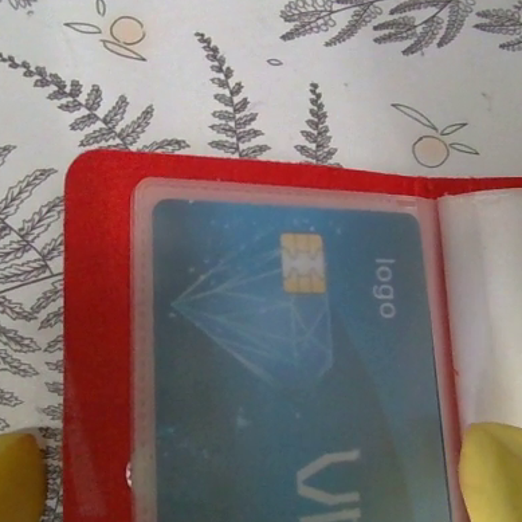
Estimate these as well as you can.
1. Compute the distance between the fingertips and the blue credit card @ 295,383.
My estimate: 16 millimeters.
